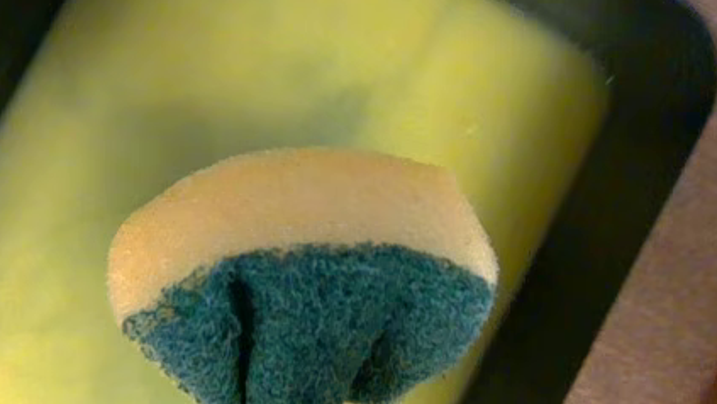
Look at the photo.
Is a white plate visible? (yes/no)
No

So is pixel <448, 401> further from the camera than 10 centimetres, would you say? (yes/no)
Yes

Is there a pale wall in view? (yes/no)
No

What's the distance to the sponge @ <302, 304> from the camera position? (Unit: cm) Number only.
6.6

